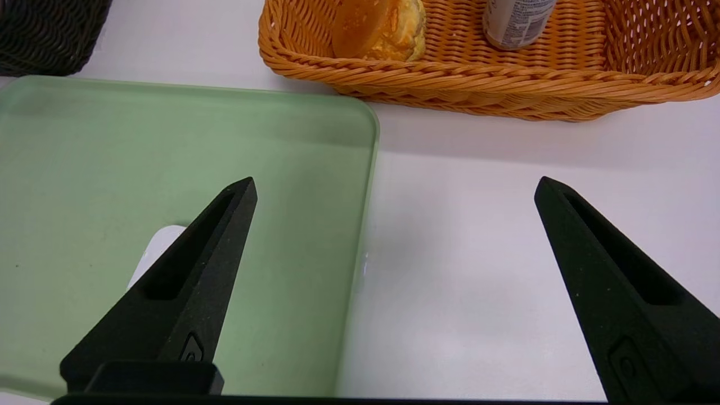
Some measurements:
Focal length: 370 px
Question: Need depth of the orange basket at pixel <450, 84> from the camera. Reply in plain English.
Answer: It's roughly 23 cm from the lens.

Question: Determine whether the surface at <442, 76> is positioned farther from the camera than the surface at <646, 59>.
Answer: no

Question: Which would the camera see as farther away: the surface at <543, 324> or the surface at <313, 171>? Reply in plain English.
Answer: The farther one is the surface at <313, 171>.

Question: If I'm looking through this camera, how far away is the surface at <259, 296>? Reply in plain English.
Answer: I'd estimate 28 cm.

Question: The surface at <88, 253> — depth? Reply in plain English.
Answer: It's roughly 30 cm from the lens.

